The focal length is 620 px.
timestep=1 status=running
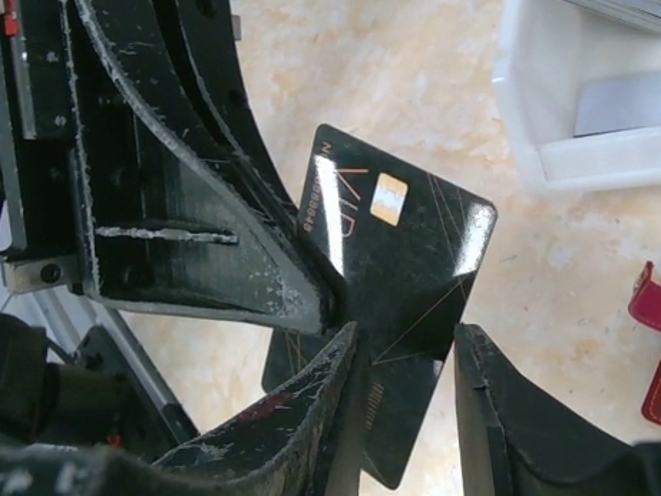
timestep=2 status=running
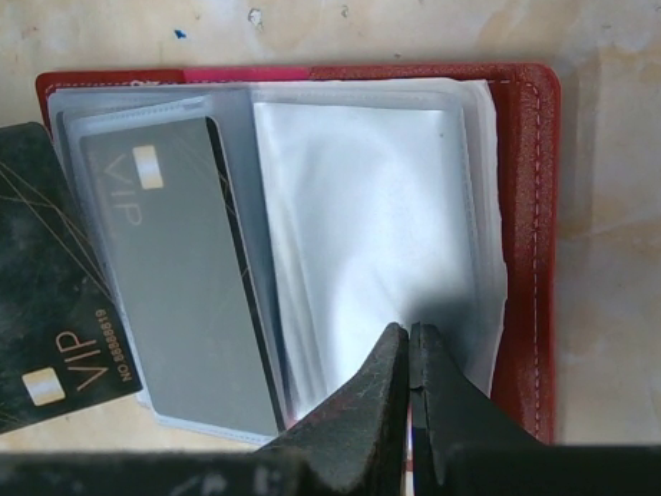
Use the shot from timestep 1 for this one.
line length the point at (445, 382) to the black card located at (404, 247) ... 226 millimetres
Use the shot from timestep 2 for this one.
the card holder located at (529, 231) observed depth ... 129 millimetres
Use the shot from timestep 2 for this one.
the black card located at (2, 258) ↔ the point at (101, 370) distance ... 42 millimetres
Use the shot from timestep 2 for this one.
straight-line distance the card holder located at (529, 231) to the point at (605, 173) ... 20 millimetres
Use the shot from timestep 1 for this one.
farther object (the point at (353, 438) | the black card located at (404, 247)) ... the black card located at (404, 247)
